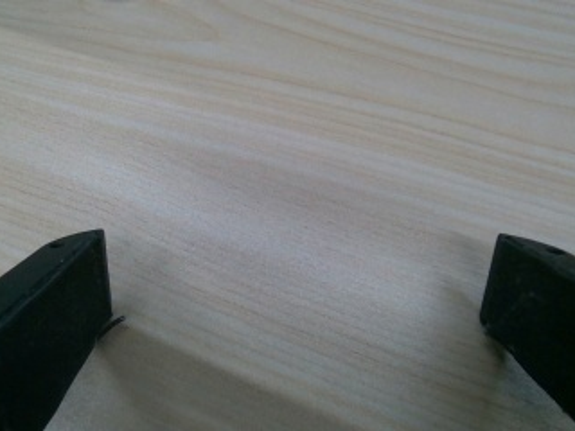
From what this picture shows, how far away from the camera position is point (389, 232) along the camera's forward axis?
110 millimetres

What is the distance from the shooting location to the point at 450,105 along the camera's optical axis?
0.438ft

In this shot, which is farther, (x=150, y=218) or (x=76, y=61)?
(x=76, y=61)

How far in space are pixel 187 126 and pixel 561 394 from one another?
111 mm

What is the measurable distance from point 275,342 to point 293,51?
102mm

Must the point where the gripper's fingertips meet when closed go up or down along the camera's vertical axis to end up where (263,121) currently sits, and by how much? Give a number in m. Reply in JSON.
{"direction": "up", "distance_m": 0.037}

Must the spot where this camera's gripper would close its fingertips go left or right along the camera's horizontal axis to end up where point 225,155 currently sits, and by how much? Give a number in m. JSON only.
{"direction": "left", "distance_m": 0.019}

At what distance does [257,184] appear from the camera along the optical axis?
11.4 centimetres

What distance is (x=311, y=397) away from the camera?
0.089 m

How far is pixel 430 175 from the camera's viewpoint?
0.393 ft

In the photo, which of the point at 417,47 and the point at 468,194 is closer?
the point at 468,194

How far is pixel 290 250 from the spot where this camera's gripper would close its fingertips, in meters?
0.008

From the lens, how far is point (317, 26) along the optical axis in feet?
0.487

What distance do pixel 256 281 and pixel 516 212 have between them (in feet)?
0.251

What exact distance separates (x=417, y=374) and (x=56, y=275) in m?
0.080

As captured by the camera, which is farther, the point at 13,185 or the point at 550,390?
the point at 13,185

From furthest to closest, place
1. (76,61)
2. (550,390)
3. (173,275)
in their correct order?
(76,61)
(173,275)
(550,390)

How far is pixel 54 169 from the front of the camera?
0.112m

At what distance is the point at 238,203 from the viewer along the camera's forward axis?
0.111m

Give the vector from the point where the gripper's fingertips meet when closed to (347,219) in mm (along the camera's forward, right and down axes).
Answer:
(-2, 17, -5)

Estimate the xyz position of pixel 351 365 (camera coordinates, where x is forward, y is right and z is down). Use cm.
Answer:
(9.3, 1.5, 3.5)

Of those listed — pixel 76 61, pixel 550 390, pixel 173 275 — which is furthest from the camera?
pixel 76 61

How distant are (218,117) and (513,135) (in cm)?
9.4

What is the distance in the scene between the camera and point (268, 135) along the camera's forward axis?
123 mm

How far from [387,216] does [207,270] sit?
0.052 meters

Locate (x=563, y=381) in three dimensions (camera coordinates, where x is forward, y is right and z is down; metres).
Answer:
(0.069, 0.046, 0.028)

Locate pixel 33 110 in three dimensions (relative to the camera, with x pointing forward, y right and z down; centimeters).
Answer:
(12.2, -8.4, -3.5)
